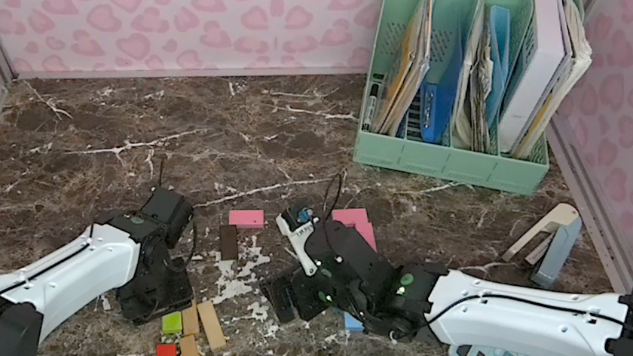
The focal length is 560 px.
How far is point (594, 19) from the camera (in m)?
1.116
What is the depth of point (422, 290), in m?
0.608
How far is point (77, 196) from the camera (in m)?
1.045
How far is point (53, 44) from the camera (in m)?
1.222
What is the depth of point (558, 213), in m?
0.971
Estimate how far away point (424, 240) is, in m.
0.978
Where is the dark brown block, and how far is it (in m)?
(229, 234), 0.974 m
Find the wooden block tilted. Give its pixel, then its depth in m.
(213, 329), 0.872 m
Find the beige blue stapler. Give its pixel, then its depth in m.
(561, 223), 0.956 m
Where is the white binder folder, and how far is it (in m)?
(547, 59), 0.898 m
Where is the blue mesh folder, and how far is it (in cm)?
(436, 96), 117.5 cm
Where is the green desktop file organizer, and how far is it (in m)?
(463, 74), 0.933 m
